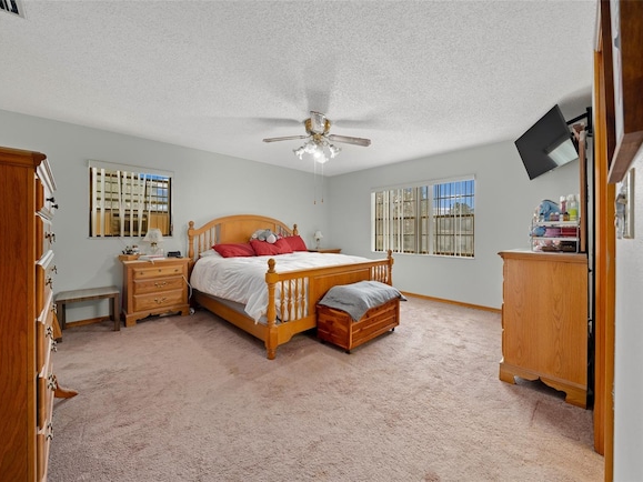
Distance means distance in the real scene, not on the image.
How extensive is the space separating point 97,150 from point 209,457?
3915 millimetres

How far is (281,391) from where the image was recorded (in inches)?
82.1

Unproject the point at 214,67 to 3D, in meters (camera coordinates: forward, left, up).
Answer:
(2.25, 0.85, 1.38)

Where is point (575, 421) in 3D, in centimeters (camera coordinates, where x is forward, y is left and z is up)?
(175, -159, -112)

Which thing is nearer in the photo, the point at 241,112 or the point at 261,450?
the point at 261,450

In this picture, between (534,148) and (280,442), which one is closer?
(280,442)

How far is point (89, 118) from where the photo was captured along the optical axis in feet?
10.8

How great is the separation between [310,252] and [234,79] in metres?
3.33

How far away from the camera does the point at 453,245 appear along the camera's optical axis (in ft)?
15.5

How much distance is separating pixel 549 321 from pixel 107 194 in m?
4.93

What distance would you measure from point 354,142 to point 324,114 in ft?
1.47

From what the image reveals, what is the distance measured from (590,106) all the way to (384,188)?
3.08 m

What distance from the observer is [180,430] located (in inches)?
66.7

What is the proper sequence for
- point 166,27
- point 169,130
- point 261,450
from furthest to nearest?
point 169,130
point 166,27
point 261,450

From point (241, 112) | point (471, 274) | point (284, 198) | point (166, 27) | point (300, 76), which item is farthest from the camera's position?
point (284, 198)

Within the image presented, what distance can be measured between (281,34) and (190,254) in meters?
3.52

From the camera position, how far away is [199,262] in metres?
4.13

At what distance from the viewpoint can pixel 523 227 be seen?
3.91m

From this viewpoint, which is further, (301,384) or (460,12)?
(301,384)

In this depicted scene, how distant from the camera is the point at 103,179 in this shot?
12.2ft

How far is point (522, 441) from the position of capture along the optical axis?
1599 mm

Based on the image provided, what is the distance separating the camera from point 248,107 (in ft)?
9.65

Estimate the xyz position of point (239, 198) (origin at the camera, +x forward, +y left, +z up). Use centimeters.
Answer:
(508, 148, 77)
